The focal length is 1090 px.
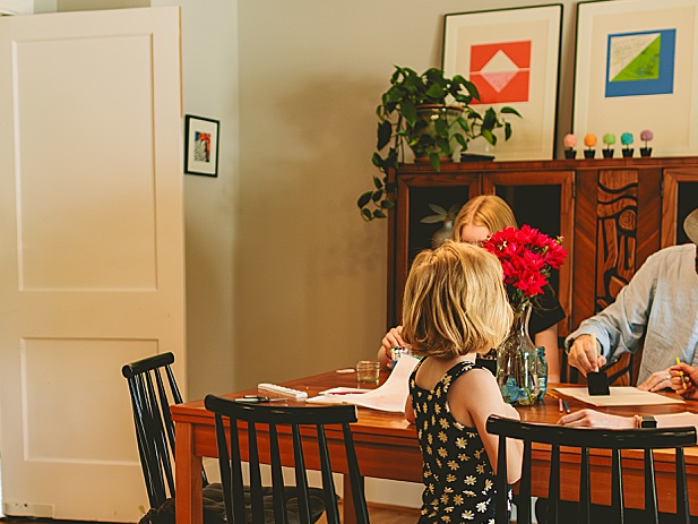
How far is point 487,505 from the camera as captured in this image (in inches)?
84.6

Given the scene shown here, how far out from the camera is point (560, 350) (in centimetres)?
419

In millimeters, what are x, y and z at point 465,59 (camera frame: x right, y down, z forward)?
(495, -864, 4841)

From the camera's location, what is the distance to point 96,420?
4.62 metres

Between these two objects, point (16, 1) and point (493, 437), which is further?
point (16, 1)

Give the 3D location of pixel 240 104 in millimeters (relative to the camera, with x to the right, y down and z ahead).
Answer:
(-529, -753, 5325)

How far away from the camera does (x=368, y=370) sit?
9.98ft

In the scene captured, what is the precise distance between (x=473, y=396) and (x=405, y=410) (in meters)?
0.45

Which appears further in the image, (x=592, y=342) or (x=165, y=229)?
(x=165, y=229)

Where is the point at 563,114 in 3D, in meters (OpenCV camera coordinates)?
(0.88, -0.60, 4.67)

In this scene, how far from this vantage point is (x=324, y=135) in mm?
5147

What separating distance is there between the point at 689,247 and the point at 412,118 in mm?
1522

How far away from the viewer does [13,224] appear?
466cm

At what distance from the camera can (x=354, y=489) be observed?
7.54ft

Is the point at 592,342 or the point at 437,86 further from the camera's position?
the point at 437,86

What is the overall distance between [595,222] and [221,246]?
5.93 feet

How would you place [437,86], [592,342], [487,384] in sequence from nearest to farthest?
[487,384]
[592,342]
[437,86]

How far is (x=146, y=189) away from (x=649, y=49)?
2.11m

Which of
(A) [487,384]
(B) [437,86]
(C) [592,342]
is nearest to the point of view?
(A) [487,384]

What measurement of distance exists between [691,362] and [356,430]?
1.27 m

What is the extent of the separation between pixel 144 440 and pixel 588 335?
4.30 feet

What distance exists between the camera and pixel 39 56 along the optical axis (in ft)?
15.2

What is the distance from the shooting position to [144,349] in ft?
15.0
